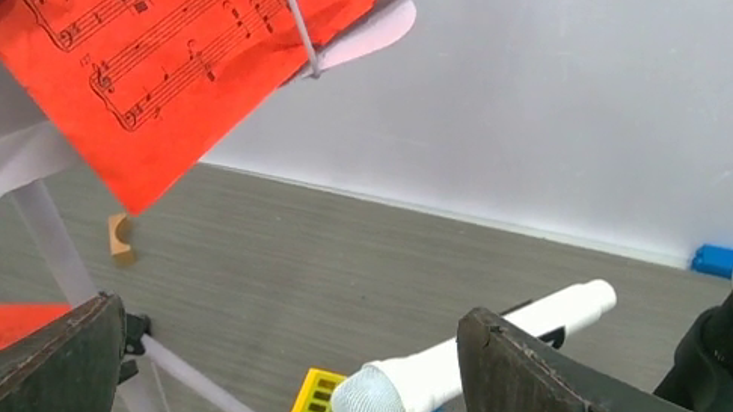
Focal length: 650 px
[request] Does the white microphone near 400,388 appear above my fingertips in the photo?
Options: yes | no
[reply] no
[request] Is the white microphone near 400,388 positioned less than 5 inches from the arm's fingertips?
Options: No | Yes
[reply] No
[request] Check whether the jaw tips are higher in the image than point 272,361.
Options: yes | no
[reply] yes
